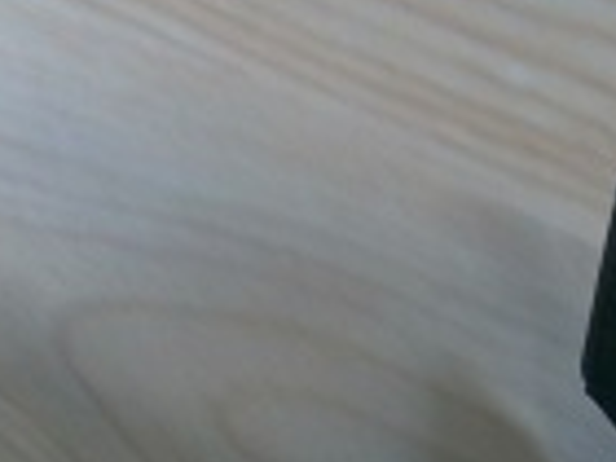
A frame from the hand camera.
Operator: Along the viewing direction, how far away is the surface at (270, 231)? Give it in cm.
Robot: 12.7 centimeters.
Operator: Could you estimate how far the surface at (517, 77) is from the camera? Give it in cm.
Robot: 14.5 centimeters.
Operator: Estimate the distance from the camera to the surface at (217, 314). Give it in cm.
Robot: 12.1 centimeters.
